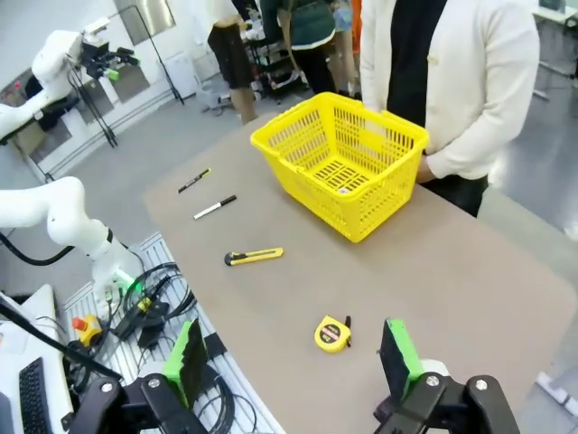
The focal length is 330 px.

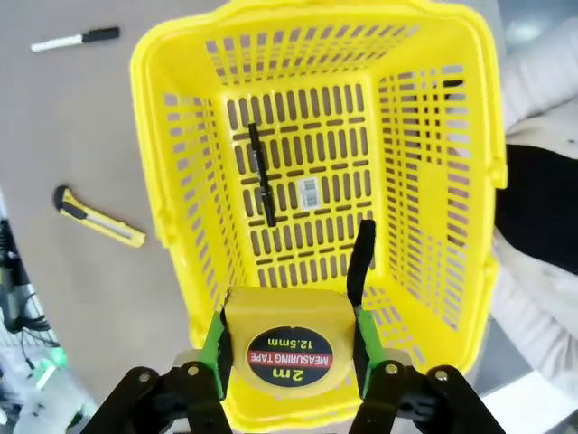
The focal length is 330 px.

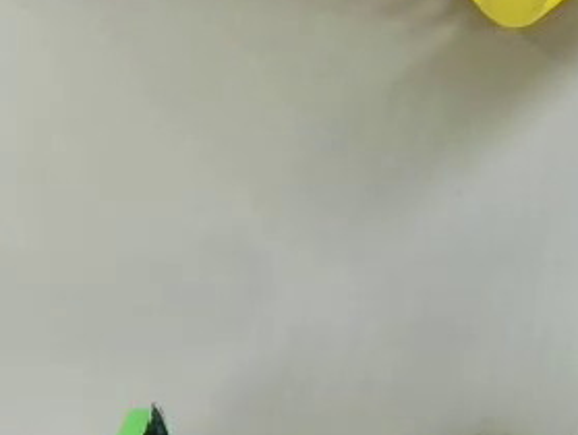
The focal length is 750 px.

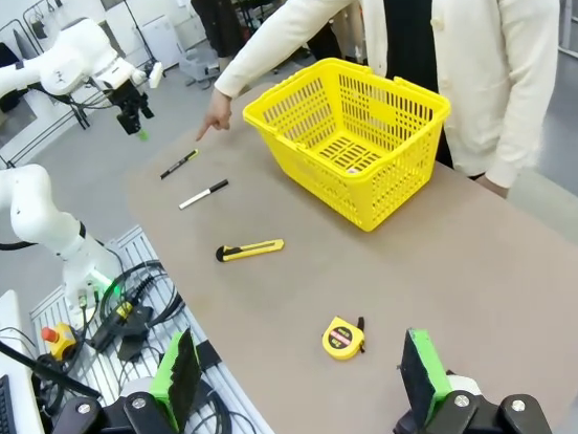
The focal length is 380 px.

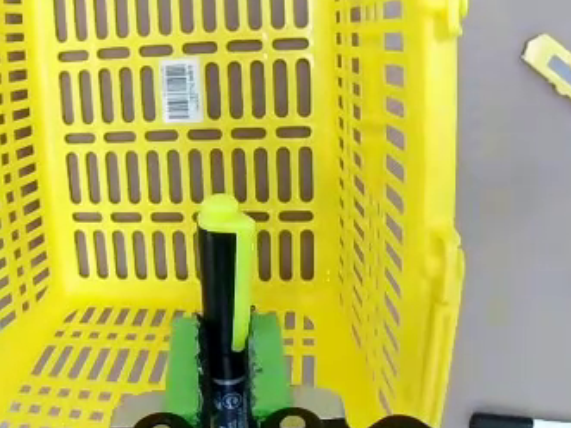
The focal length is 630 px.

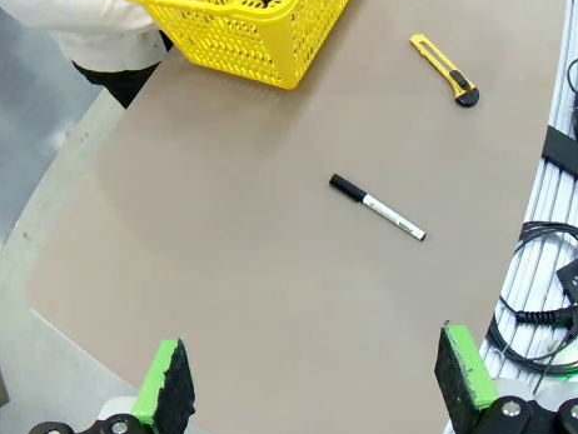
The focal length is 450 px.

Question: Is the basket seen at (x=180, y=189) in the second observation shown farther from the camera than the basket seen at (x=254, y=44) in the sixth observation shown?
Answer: no

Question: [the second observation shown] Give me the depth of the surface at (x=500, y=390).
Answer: 64.5 cm

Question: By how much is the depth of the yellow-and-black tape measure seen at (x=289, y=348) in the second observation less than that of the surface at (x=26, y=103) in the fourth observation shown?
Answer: 322.8 cm

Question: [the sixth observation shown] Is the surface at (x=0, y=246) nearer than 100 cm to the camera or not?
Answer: no

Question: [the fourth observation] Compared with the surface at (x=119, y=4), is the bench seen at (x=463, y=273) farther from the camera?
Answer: no

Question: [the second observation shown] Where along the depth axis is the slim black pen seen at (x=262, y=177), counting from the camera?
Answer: 37.6 cm

